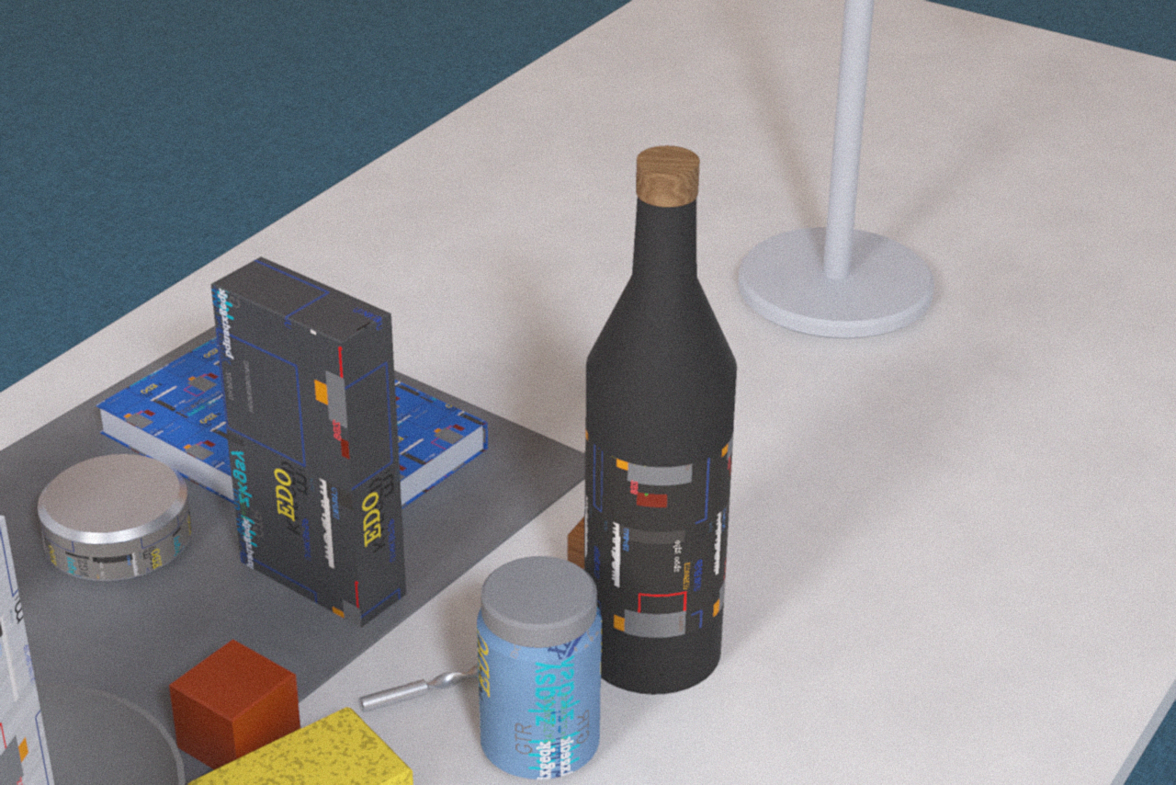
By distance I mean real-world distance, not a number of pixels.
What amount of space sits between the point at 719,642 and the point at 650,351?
0.661 ft

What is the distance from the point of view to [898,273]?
145.6 centimetres

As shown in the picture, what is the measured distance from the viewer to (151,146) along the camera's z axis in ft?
10.583

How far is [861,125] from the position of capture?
138.7cm

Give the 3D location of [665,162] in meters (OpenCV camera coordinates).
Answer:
(0.037, -0.108, 0.972)

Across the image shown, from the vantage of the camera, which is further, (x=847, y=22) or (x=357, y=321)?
(x=847, y=22)

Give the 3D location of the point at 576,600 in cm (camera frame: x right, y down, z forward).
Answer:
(-0.6, 10.2, 101.1)

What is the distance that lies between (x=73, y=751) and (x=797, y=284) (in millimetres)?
626

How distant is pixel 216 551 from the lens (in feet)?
3.955

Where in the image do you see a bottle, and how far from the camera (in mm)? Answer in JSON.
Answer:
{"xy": [660, 449], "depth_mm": 1020}

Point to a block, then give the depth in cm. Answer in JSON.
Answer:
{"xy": [233, 705], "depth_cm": 102.9}

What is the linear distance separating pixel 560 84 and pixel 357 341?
0.734 meters

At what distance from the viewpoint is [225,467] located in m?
1.238

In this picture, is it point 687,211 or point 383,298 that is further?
point 383,298

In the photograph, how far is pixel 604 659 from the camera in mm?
1110

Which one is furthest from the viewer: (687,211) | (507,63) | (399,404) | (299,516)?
(507,63)

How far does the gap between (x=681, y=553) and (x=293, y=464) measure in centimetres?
22.0

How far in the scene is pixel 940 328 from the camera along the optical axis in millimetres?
1422

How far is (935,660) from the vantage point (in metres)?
1.134
